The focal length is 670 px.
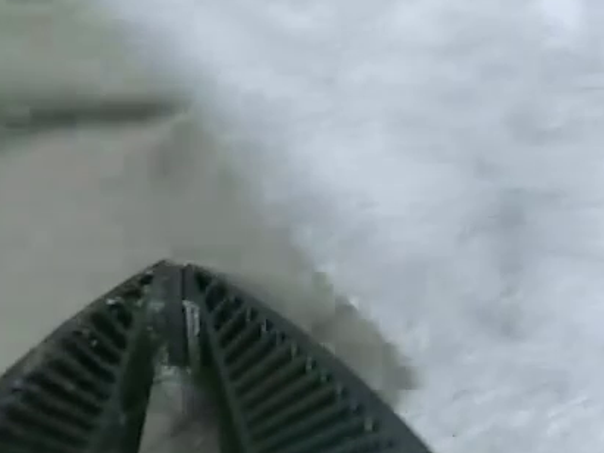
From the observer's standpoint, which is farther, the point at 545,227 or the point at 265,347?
the point at 545,227

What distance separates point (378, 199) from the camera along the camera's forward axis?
179 millimetres

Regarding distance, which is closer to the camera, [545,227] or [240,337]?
[240,337]

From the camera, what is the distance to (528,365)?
20.7 cm

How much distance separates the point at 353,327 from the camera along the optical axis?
7.36 inches

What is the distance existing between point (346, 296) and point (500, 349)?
52mm

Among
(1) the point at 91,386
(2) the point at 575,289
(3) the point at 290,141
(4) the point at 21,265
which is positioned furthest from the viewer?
(2) the point at 575,289

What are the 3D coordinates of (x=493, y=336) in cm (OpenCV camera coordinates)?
(5.4, 3.1, 20.1)

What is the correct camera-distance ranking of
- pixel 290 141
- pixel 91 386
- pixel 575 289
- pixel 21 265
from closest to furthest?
pixel 91 386 < pixel 21 265 < pixel 290 141 < pixel 575 289

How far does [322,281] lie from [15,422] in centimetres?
10.7

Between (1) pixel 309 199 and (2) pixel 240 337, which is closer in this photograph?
(2) pixel 240 337

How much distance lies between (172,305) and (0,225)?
0.046 metres

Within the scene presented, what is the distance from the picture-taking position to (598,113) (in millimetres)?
192

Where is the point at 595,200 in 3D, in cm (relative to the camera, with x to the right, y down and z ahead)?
(8.2, -0.8, 19.9)

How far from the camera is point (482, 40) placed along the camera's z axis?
17.7 centimetres

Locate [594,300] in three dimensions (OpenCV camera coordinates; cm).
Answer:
(8.5, 2.1, 20.8)

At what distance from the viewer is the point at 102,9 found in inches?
5.81

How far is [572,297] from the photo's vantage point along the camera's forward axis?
205mm

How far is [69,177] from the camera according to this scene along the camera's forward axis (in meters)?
0.136

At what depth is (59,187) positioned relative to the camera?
136 mm

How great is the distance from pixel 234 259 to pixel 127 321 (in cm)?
5.5

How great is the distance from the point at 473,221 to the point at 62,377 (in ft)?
0.421

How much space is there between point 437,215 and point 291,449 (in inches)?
4.42
